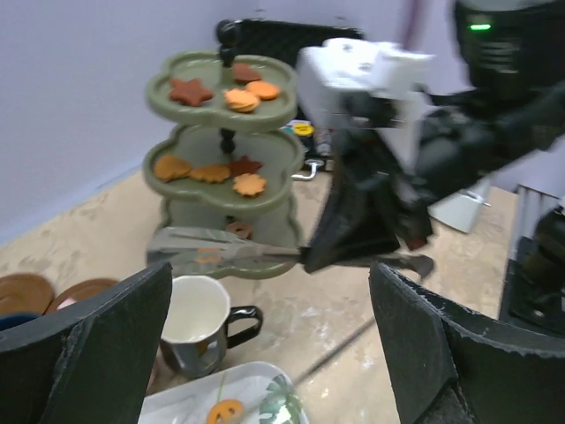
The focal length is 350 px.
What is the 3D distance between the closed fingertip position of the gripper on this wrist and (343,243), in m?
0.117

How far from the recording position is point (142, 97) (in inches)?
27.31

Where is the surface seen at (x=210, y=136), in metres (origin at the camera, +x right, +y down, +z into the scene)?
(-0.124, -0.125, 0.551)

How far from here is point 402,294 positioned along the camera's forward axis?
0.109 meters

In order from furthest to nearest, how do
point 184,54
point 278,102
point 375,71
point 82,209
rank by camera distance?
point 82,209 > point 184,54 > point 278,102 > point 375,71

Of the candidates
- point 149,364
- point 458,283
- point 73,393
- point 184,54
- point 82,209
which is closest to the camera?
point 73,393

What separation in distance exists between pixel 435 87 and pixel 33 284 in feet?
2.748

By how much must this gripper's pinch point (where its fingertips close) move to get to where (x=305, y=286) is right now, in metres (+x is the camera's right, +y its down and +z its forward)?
(0.035, 0.085, 0.380)

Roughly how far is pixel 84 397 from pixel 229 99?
1.172ft

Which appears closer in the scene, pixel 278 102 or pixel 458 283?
pixel 278 102

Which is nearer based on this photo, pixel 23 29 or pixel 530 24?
pixel 530 24

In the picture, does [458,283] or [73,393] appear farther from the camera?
[458,283]

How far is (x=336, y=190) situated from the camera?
24.4 cm

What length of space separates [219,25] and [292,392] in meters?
0.430

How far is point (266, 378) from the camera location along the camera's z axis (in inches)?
16.32

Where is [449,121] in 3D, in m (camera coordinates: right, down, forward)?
(0.100, -0.058, 0.212)

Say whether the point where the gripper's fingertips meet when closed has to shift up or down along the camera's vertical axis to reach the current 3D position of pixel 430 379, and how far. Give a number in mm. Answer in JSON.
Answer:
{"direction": "down", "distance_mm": 18}

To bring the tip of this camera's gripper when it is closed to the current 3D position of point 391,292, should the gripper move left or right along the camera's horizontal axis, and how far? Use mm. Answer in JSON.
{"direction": "right", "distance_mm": 44}

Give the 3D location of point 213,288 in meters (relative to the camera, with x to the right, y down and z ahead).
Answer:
(-0.084, 0.082, 0.384)

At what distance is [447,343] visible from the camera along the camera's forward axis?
0.261ft

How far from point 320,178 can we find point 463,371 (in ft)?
2.236

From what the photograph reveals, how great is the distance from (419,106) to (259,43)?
71.5cm

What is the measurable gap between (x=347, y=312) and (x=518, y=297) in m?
0.277

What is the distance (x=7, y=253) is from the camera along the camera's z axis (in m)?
0.528

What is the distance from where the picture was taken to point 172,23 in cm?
68.1

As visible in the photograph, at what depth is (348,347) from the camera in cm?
45.8

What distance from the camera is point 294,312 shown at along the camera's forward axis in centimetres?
49.2
